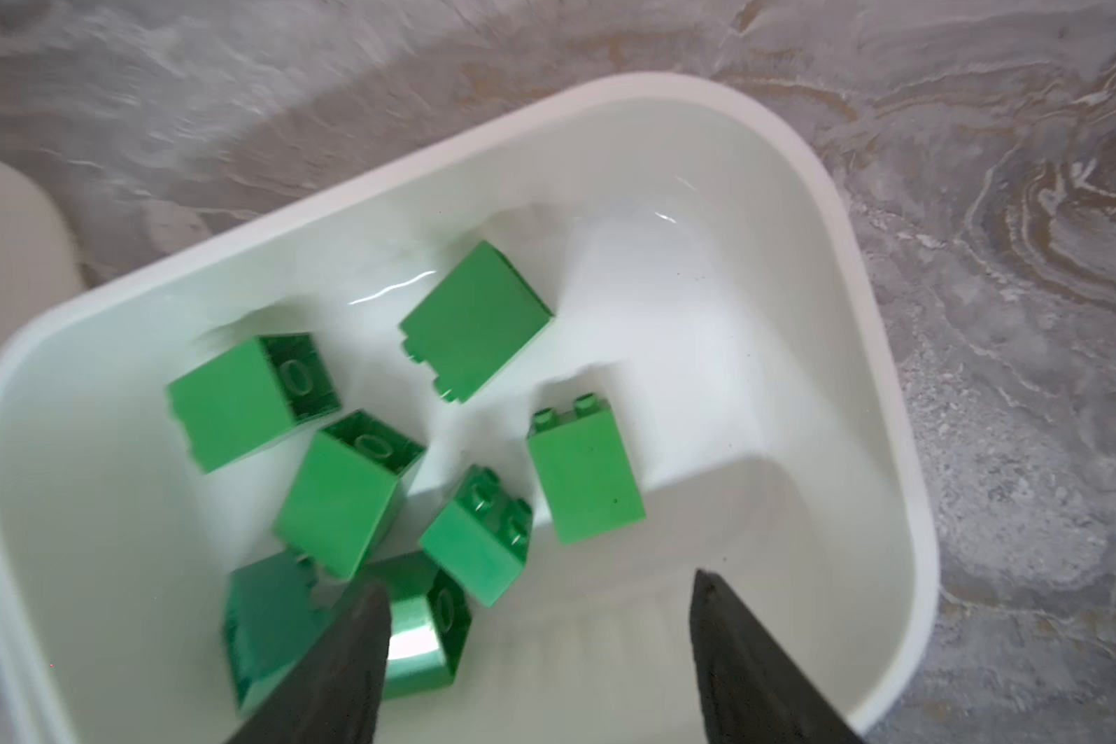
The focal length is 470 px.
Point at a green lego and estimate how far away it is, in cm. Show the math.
Location: (478, 318)
Opposite edges: (429, 364), (520, 276)
Apparent size = √((520 − 429)² + (364 − 276)²) = 127 px
Physical size ≈ 3.9 cm
Depth = focal length × physical size / apparent size = 470 × 3.9 / 127 = 14.4 cm
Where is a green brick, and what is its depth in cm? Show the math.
Location: (474, 539)
Opposite edges: (448, 502), (522, 569)
Apparent size = √((522 − 448)² + (569 − 502)²) = 100 px
Physical size ≈ 3.2 cm
Depth = focal length × physical size / apparent size = 470 × 3.2 / 100 = 15.0 cm
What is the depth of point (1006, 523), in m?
0.17
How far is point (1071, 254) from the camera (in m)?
0.16
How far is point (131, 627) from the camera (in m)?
0.15
